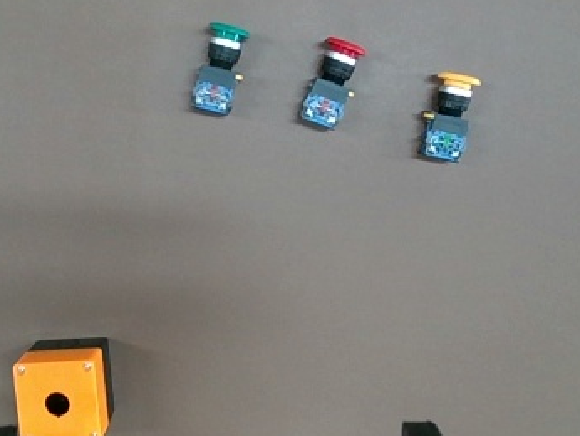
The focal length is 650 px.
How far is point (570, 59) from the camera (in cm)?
59.2
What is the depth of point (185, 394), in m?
0.629
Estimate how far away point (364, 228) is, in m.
0.611
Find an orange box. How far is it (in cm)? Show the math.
Pixel: (66, 406)
Edges: (15, 396), (112, 388)
Apparent span = √((112 - 15)² + (396 - 388)²) = 97 px
Real span ≈ 8.4 cm
Distance = focal length · real span / apparent span = 650 · 8.4 / 97 = 56.3 cm
